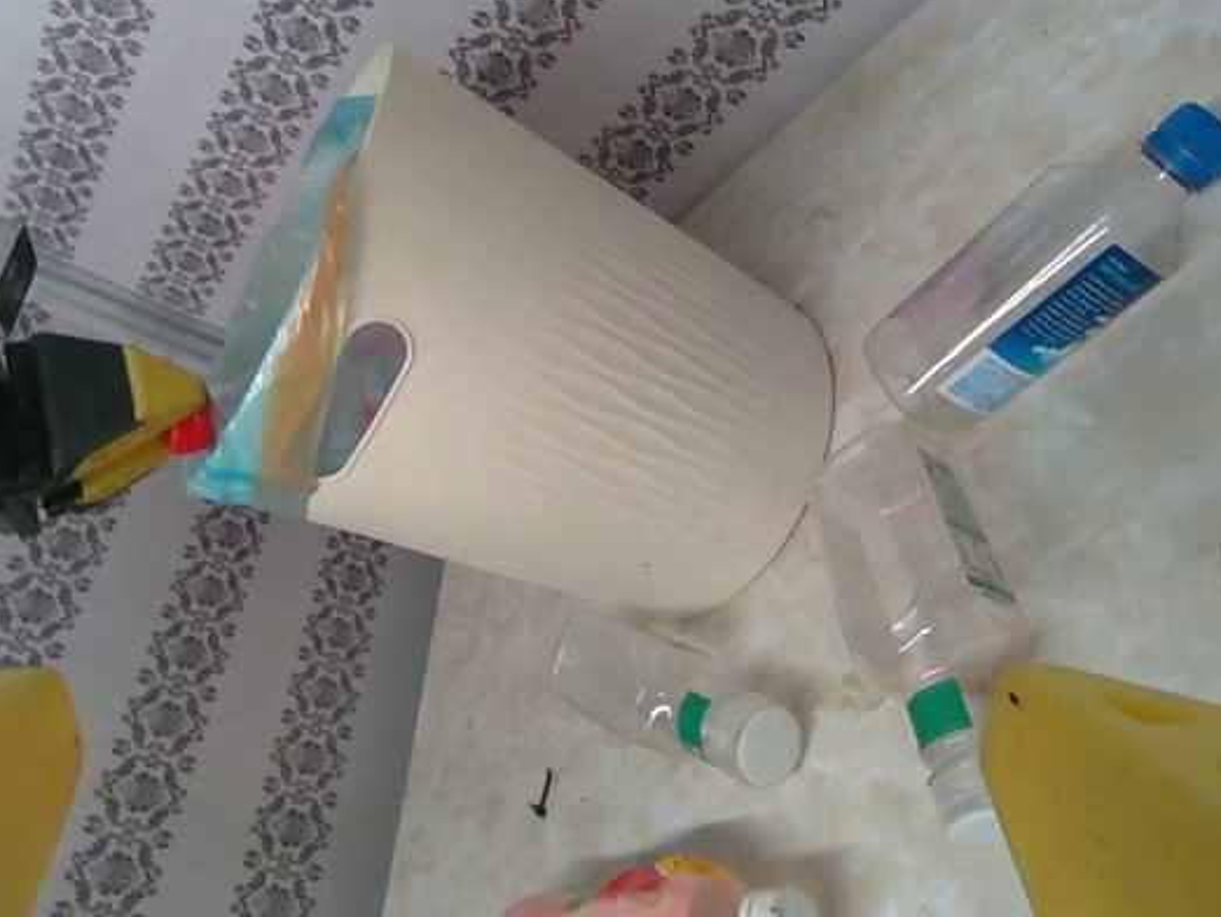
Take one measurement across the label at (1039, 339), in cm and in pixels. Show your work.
True size ≈ 8.9 cm
Endpoints: (959, 405), (1137, 261)
Size in pixels = √((1137 - 959)² + (405 - 261)²) = 229 px
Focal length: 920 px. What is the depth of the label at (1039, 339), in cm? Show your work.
Distance = focal length × true size / size in pixels = 920 × 8.9 / 229 = 35.8 cm
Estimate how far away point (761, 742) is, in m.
0.424
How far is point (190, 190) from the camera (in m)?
0.822
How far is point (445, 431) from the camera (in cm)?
42.4
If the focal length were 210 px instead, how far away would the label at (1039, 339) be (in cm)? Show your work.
Distance = focal length × true size / size in pixels = 210 × 8.9 / 229 = 8.2 cm
